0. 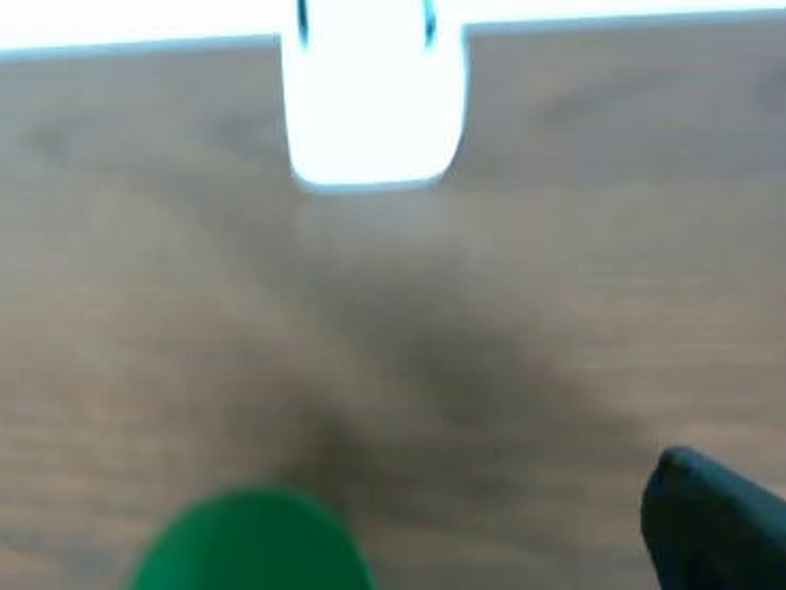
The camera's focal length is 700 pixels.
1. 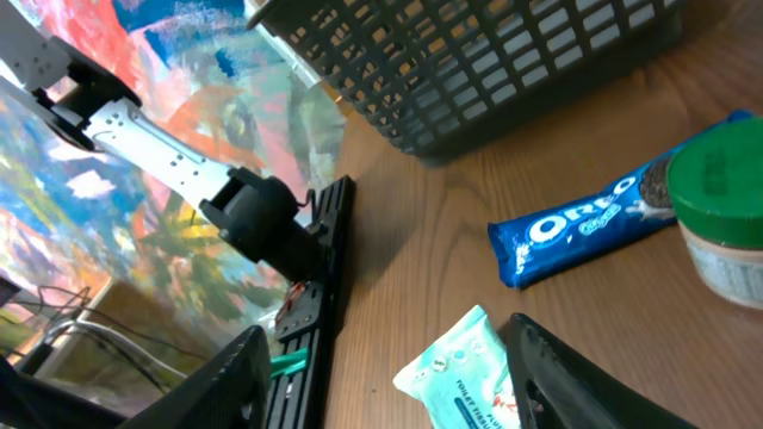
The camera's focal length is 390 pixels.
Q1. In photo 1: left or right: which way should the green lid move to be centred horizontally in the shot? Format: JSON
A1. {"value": "left"}

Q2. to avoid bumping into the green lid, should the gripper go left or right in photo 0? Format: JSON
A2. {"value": "right"}

